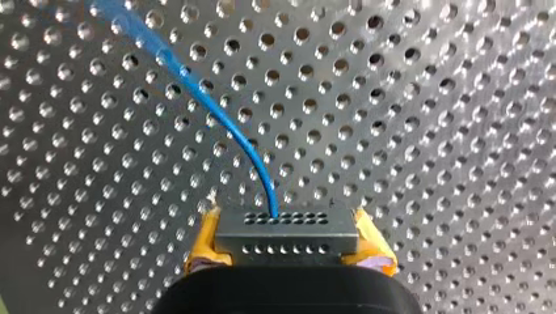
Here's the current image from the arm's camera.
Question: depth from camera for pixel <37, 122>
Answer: The image puts pixel <37, 122> at a depth of 248 mm.

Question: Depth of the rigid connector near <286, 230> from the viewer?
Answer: The camera sees the rigid connector near <286, 230> at a depth of 122 mm.

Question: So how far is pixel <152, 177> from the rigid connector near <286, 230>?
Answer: The vector from pixel <152, 177> to the rigid connector near <286, 230> has a length of 166 mm.

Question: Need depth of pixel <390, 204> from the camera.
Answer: The camera is separated from pixel <390, 204> by 268 mm.

